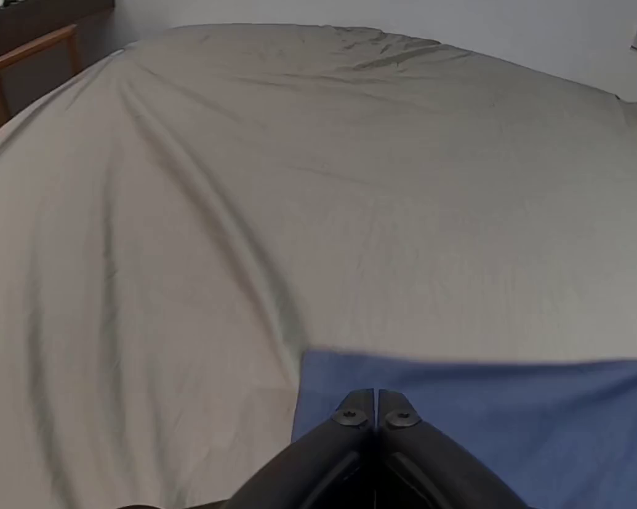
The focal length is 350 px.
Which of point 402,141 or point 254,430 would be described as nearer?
point 254,430

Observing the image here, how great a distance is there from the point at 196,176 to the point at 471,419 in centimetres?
34.7

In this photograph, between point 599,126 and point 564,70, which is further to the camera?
point 564,70

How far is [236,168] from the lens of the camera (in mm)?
384

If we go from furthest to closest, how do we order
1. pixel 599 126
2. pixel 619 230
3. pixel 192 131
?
pixel 599 126 → pixel 192 131 → pixel 619 230

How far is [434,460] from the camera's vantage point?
6.7 cm

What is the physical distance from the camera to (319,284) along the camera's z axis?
0.27 metres

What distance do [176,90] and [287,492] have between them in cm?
65.1

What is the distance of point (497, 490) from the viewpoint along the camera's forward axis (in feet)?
0.17

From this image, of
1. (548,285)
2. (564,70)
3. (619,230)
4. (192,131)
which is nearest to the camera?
(548,285)

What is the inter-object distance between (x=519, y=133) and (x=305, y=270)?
1.530 feet

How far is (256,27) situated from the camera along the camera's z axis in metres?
0.95

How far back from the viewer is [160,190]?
0.35 metres

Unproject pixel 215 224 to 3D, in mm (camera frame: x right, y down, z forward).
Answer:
(-95, -27, 317)

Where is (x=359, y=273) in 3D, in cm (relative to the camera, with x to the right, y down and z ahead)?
(3.3, 1.6, 28.2)

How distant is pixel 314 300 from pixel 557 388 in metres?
0.19

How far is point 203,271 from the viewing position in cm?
27.9

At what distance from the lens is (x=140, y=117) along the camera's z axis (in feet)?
1.58

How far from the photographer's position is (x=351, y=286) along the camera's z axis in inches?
10.76

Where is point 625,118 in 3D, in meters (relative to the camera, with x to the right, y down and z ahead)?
(0.865, -0.391, 0.683)

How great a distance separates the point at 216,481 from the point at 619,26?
147.7 cm

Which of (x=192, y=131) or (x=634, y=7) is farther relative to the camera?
(x=634, y=7)

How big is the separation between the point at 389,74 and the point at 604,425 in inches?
27.44
